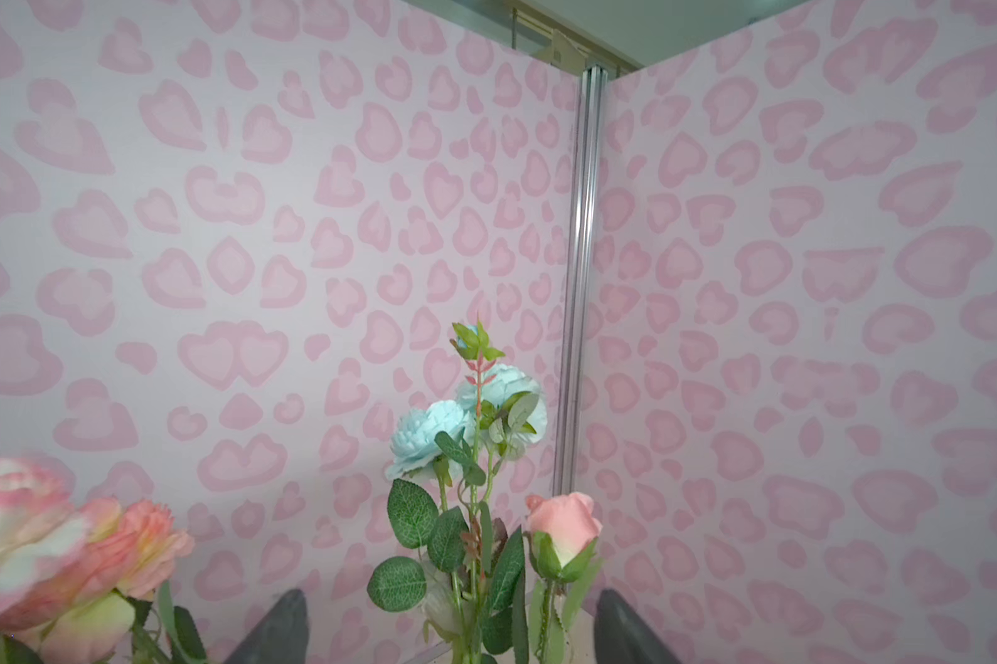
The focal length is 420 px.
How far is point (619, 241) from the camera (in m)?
0.752
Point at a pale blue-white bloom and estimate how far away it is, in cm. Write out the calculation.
Location: (415, 449)
Edge pixels: (410, 410), (440, 451)
Apparent size = √((440 − 410)² + (451 − 410)²) = 51 px
Physical size ≈ 3.8 cm
Distance from the camera = focal length × physical size / apparent size = 420 × 3.8 / 51 = 31.3 cm
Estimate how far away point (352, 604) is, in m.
0.646
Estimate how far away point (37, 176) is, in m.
0.395
